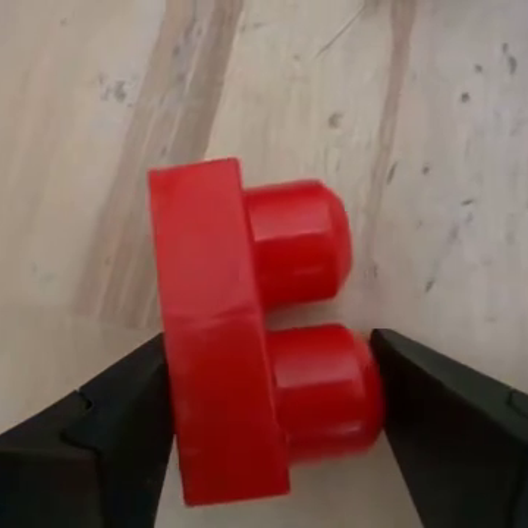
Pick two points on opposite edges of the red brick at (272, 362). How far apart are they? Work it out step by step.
Actual size ~ 5.6 cm
Opposite edges: (250, 188), (288, 485)
Apparent size = sqrt((288 - 250)**2 + (485 - 188)**2) = 299 px
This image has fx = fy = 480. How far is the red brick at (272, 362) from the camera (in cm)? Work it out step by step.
Depth = focal length * actual size / apparent size = 480 * 5.6 / 299 = 9.0 cm
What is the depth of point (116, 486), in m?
0.06
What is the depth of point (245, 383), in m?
0.08
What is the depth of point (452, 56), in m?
0.12
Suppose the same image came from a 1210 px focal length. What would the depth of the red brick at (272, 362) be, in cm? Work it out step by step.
Depth = focal length * actual size / apparent size = 1210 * 5.6 / 299 = 22.7 cm
